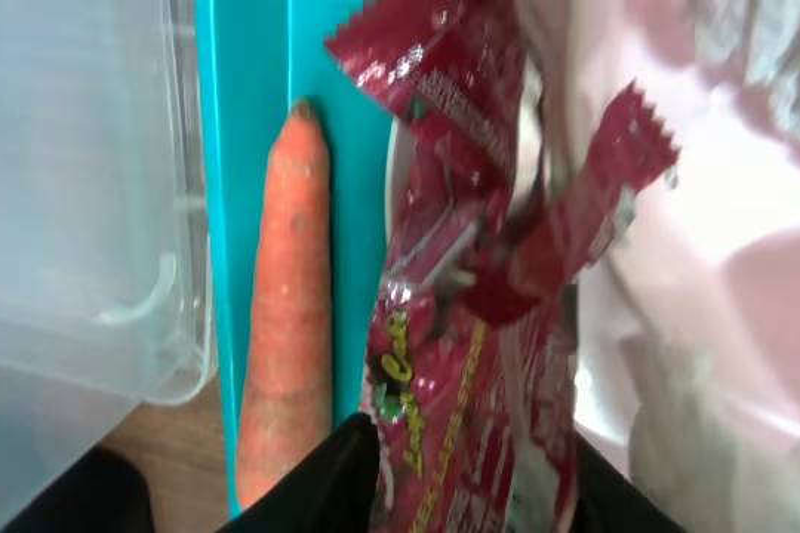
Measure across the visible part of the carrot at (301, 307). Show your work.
Physical size ~ 2.2 cm
Opposite edges: (252, 302), (331, 310)
Size in the image = sqrt((331 - 252)**2 + (310 - 302)**2) = 79 px
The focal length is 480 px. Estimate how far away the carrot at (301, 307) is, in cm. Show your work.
Distance from the camera = focal length * physical size / size in the image = 480 * 2.2 / 79 = 13.4 cm
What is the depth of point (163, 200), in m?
0.143
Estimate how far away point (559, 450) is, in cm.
7.8
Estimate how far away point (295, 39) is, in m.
0.121
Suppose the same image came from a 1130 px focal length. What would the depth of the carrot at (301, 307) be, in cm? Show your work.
Distance from the camera = focal length * physical size / size in the image = 1130 * 2.2 / 79 = 31.5 cm
